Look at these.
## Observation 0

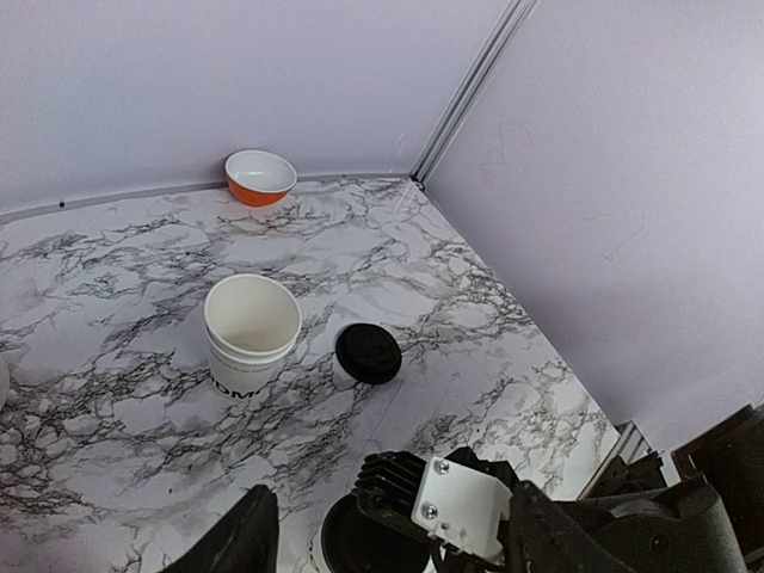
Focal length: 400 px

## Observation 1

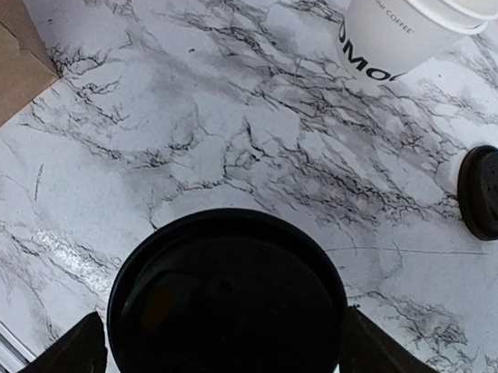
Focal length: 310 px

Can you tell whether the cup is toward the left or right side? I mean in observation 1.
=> right
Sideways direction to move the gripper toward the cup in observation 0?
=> left
